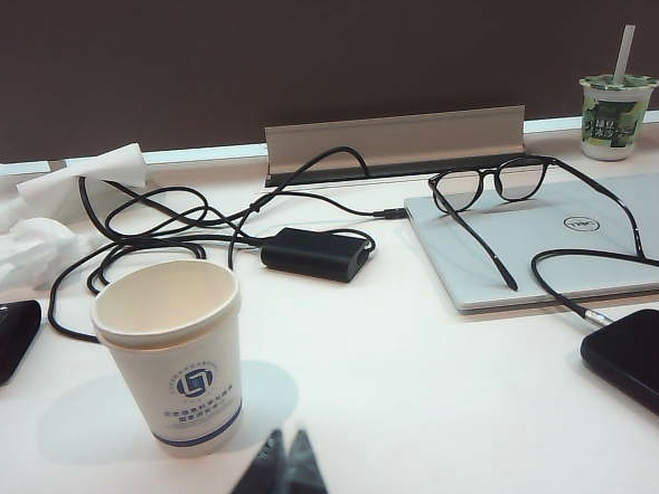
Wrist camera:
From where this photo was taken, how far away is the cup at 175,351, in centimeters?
24.9 centimeters

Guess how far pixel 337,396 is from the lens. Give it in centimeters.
32.7 centimeters

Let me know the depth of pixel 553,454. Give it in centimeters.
27.6 centimeters

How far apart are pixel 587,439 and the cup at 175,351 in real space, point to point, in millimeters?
229 millimeters

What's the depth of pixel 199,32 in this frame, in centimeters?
68.2 centimeters

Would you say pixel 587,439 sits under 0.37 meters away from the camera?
yes

